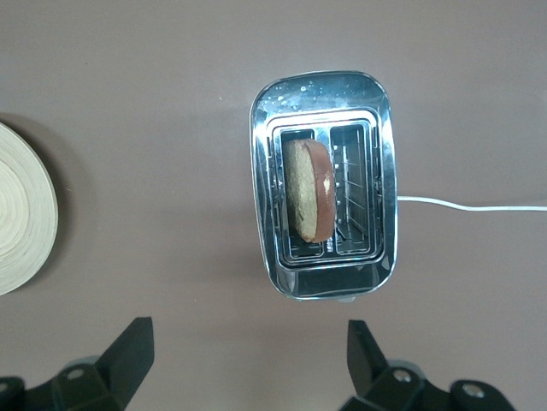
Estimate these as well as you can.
Of the spot at pixel 270,190 and the spot at pixel 517,71, which is a longer way from the camera? Return JSON. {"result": "spot at pixel 517,71"}
What depth would a depth sensor at the camera report for the spot at pixel 214,90 (centimetres)? Round it. Return JSON. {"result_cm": 52}
Quick one: depth of the spot at pixel 499,211 (centimetres)? Round it. Return JSON. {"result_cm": 54}
Tell me if the spot at pixel 182,386 is beyond 20 cm from the camera. Return JSON. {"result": true}
Is the spot at pixel 252,363 less than 40 cm out from the lens? Return JSON. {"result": false}
Tell me the distance from the viewpoint to the spot at pixel 36,223. Give it in centimetres. Round it. Return JSON. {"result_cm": 53}
